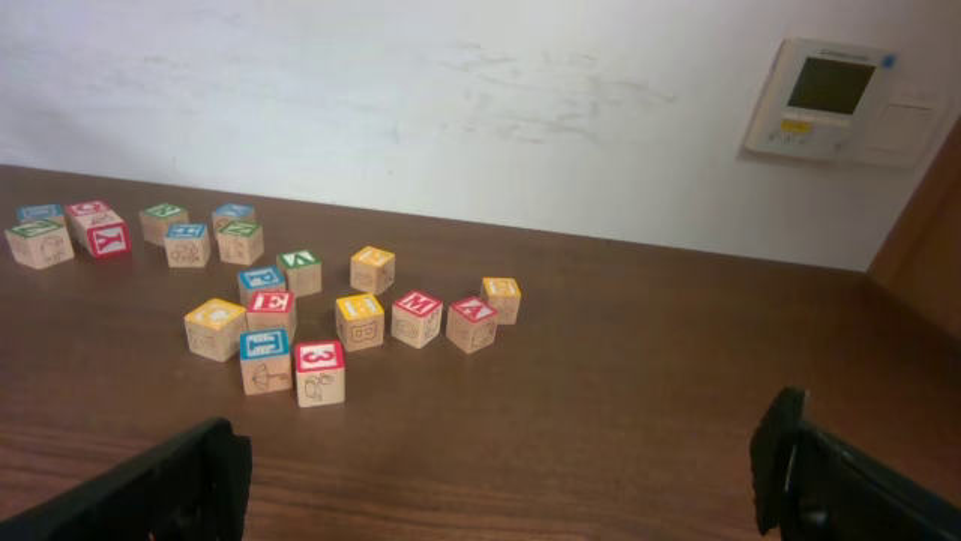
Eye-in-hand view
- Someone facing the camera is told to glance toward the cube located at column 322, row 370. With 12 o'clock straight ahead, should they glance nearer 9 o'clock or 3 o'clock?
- 3 o'clock
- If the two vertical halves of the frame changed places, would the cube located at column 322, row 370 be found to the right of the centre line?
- Yes
